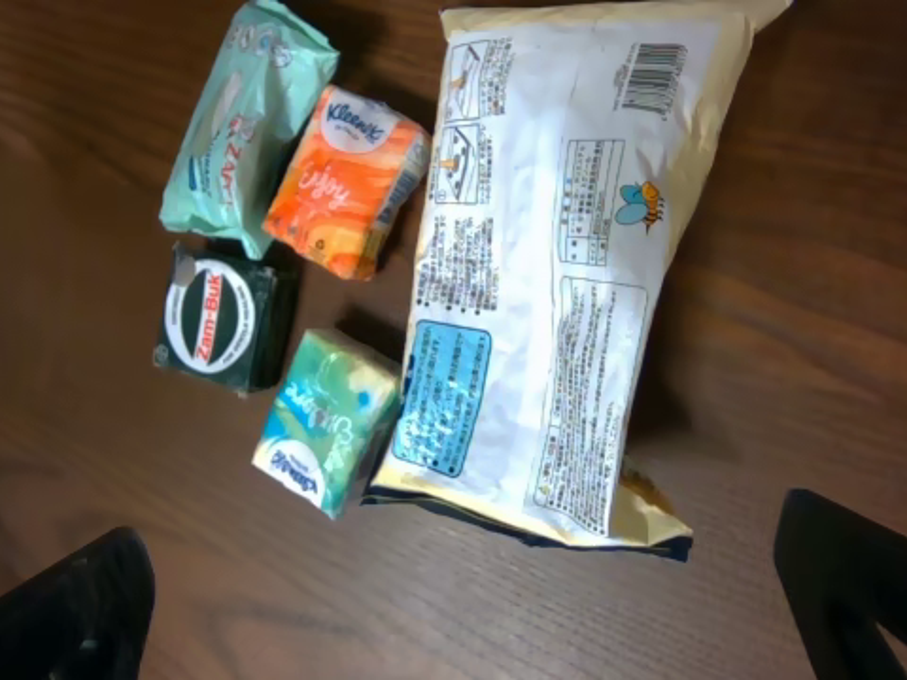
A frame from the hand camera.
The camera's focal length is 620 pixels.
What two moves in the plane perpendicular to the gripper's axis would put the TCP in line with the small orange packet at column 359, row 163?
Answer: 3.7 cm to the left / 3.0 cm up.
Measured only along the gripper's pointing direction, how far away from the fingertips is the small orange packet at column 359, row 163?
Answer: About 19.7 cm.
